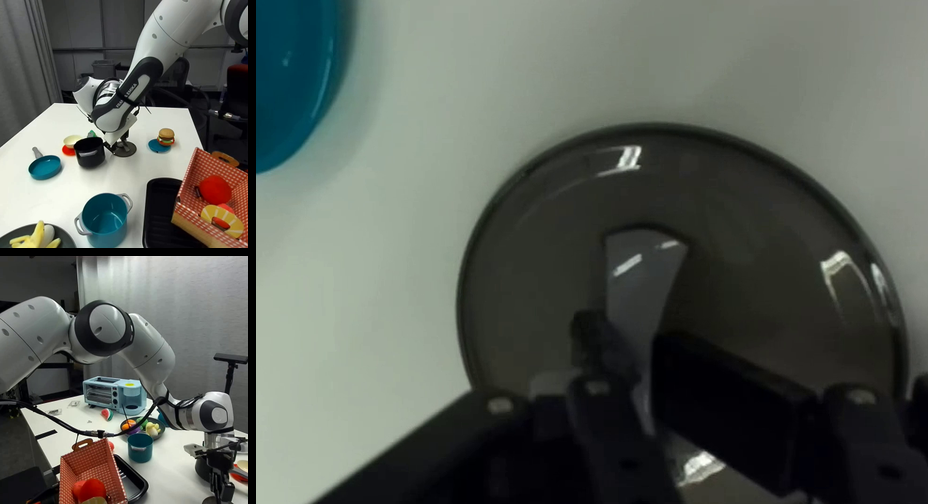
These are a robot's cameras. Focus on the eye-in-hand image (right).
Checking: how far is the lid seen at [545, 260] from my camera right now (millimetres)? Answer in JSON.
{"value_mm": 186}
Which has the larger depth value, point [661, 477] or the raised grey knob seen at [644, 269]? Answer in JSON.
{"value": "raised grey knob seen at [644, 269]"}
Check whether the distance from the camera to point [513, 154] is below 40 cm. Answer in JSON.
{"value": true}
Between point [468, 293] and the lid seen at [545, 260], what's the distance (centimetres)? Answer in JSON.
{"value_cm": 2.7}
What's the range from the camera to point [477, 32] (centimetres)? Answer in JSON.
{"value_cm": 18.1}
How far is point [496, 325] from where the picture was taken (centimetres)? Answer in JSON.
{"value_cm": 19.5}
